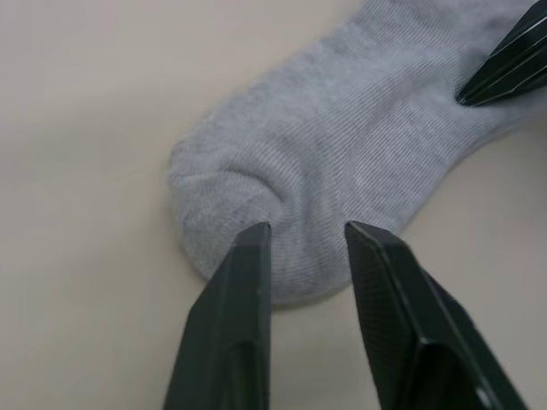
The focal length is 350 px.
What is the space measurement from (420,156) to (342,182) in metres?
0.038

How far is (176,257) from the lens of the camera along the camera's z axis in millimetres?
109

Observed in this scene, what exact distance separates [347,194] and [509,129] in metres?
0.103

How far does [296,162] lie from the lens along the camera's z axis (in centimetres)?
10.9

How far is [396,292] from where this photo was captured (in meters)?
0.064

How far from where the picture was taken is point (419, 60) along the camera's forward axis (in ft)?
0.472

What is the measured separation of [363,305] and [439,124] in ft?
0.299

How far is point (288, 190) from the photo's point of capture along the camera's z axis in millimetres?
106

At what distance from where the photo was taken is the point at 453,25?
0.516ft

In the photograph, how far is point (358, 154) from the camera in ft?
0.401

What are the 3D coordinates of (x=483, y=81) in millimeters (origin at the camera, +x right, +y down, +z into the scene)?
(91, -53, 149)

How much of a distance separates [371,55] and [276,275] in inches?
3.89

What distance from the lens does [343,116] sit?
121mm

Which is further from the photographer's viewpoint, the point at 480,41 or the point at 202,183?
the point at 480,41

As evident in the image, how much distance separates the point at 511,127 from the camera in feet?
0.528

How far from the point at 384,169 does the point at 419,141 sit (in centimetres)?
2.2

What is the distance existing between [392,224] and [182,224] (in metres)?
0.068

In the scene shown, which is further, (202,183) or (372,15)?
(372,15)

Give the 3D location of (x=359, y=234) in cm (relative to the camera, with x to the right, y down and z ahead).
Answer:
(2.1, 0.7, 8.6)

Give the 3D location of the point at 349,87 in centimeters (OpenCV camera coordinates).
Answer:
(2.8, -4.4, 12.9)
